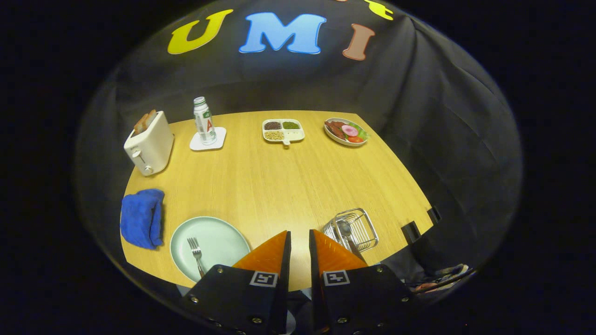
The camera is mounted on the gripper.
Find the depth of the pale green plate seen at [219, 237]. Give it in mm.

about 266 mm

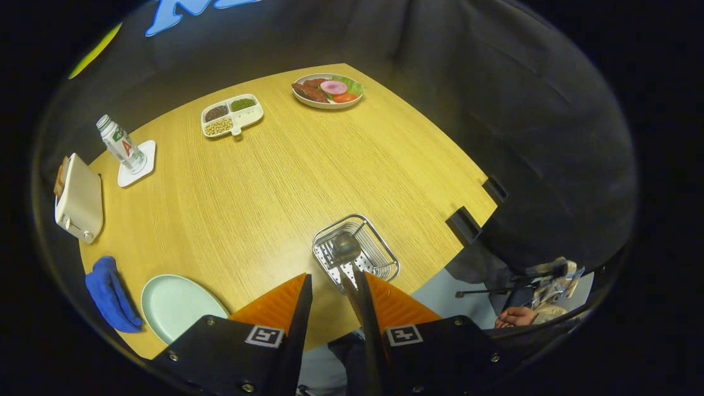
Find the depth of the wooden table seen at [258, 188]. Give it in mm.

about 343 mm

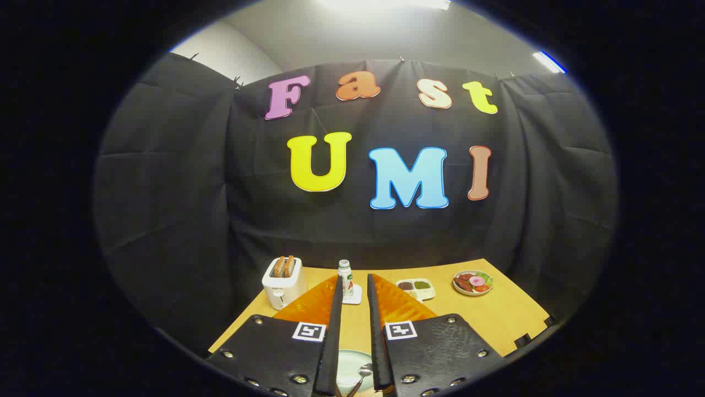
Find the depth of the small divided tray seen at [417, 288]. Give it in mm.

about 629 mm

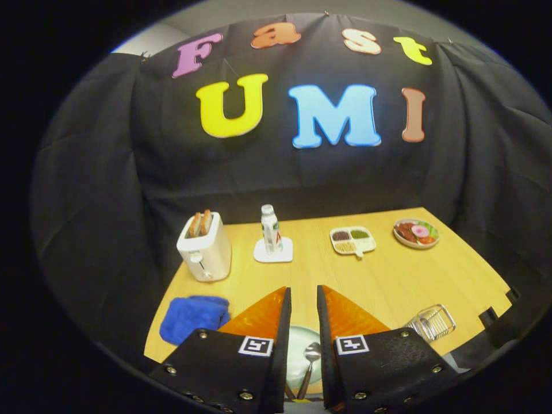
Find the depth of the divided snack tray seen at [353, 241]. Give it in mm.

about 626 mm

